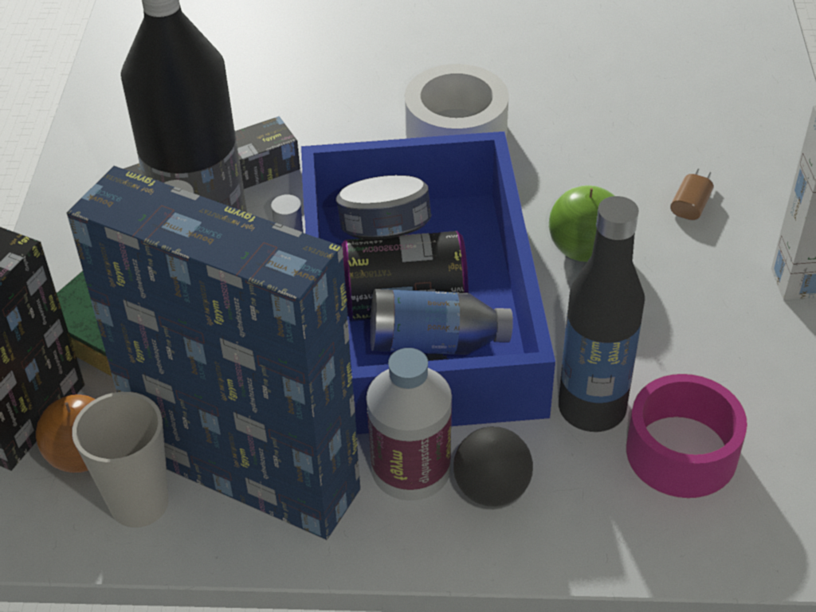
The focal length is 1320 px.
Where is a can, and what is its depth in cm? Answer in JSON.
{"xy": [384, 207], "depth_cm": 117.2}
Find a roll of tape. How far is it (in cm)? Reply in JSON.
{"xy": [455, 95], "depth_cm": 142.0}
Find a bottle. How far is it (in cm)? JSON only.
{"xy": [409, 427], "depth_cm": 101.4}
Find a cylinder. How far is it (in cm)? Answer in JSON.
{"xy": [288, 212], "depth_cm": 126.5}
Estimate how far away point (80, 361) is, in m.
1.19
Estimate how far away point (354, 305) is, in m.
1.17
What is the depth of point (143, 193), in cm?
92.6
